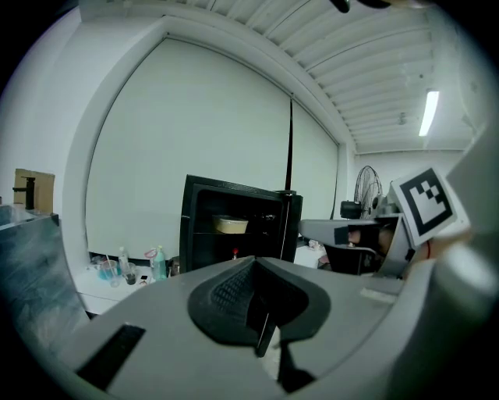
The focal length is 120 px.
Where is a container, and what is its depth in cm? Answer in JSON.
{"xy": [230, 226], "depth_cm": 40.5}
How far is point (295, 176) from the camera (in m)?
1.372
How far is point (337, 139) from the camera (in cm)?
218.6
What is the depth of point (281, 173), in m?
1.247
